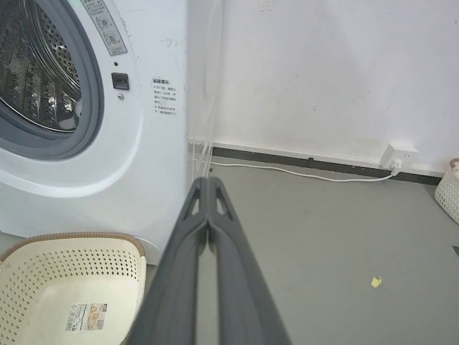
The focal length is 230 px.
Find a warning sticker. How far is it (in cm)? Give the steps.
Position in the image: (87, 314)
Edges: (68, 317), (105, 317)
Size in the image = 105 − 68 = 37 px
Real size ≈ 8.4 cm
Depth = focal length × real size ÷ size in the image = 230 × 8.4 ÷ 37 = 52.2 cm
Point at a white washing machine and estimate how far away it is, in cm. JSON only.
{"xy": [60, 103], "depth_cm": 63.4}
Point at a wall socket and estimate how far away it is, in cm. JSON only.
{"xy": [401, 152], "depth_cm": 82.8}
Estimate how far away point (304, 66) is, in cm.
73.5
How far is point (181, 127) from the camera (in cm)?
32.9
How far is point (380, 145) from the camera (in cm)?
85.0
